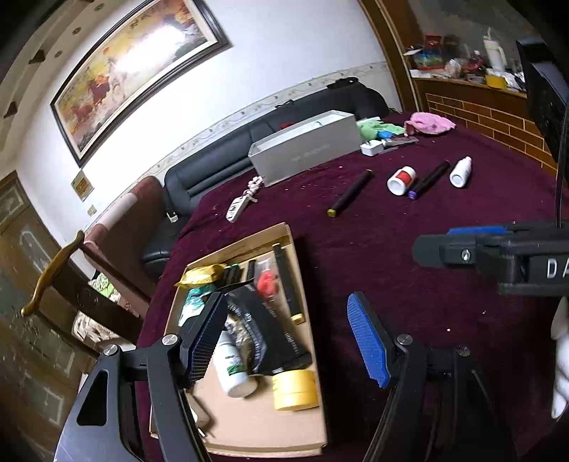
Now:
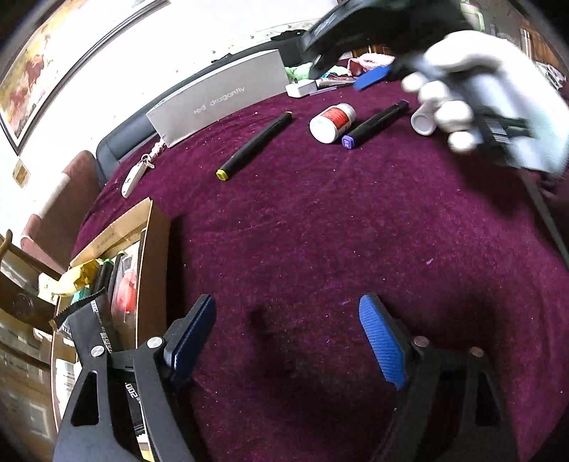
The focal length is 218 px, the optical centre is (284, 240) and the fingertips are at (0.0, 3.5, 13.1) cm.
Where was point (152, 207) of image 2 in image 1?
[289, 229]
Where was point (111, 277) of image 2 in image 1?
[250, 275]
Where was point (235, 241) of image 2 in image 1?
[352, 253]
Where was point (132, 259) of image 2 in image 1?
[267, 264]
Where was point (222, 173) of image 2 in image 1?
[332, 211]
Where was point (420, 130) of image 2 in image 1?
[455, 184]
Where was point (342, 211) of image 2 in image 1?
[415, 237]
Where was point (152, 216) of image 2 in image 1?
[292, 235]
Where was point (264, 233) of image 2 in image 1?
[370, 249]
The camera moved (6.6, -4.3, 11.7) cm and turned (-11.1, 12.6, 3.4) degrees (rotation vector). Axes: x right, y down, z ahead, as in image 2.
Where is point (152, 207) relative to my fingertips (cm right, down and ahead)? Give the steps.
Match in image 1: (289, 229)
Lens distortion: too large to triangulate
Estimated depth ≈ 18.6 cm
Right of the camera ≈ -13.1 cm
Down from the camera ≈ -3.3 cm
Offset = (right, down, depth) - fingertips = (-13.1, -3.3, 18.6) - (0.0, 3.5, 13.1) = (-13.1, -6.8, 5.5) cm
Would the fingertips close on that exact spot? no
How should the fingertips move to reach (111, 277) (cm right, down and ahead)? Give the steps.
Match in image 1: (250, 275)
Lens distortion: too large to triangulate
Estimated depth ≈ 17.6 cm
Right of the camera ≈ -18.4 cm
Down from the camera ≈ 3.9 cm
Offset = (right, down, depth) - fingertips = (-18.4, 3.9, 17.6) - (0.0, 3.5, 13.1) = (-18.4, 0.4, 4.5) cm
Would the fingertips close on that exact spot? no
